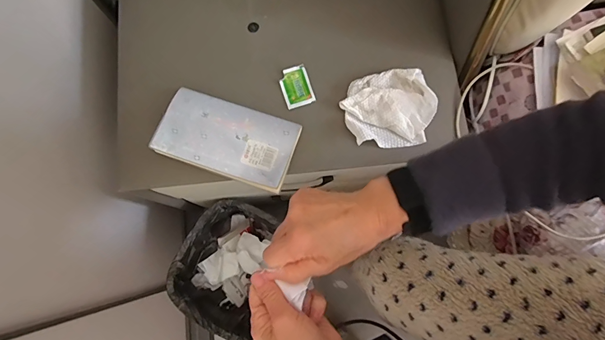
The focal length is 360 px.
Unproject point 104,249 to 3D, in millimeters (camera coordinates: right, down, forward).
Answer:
(-324, 130, 584)

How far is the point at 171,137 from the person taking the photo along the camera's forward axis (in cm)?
45.8

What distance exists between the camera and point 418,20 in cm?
52.0

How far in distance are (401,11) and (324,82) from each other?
160mm

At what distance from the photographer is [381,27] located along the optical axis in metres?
0.524

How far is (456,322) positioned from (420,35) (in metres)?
0.386

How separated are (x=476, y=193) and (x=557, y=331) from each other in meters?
0.222

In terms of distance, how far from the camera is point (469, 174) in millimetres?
290

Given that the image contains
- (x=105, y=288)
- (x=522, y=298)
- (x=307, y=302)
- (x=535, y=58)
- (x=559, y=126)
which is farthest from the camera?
(x=105, y=288)

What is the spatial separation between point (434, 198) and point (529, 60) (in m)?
0.344

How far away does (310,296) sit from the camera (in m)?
0.349

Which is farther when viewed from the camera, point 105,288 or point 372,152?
point 105,288

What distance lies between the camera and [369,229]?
31.5cm

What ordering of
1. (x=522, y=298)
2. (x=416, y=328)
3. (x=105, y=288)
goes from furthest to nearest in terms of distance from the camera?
(x=105, y=288), (x=416, y=328), (x=522, y=298)

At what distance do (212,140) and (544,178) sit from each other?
1.165ft

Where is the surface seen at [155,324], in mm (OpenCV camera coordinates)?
(-388, 408, 939)

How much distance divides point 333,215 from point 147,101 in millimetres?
334

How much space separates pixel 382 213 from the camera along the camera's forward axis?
0.315 meters

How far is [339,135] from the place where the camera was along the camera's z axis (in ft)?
1.592

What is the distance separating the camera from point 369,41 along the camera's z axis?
0.523 meters

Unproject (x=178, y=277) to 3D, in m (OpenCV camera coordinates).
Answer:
(-0.231, 0.200, 0.664)

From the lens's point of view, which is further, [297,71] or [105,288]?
[105,288]
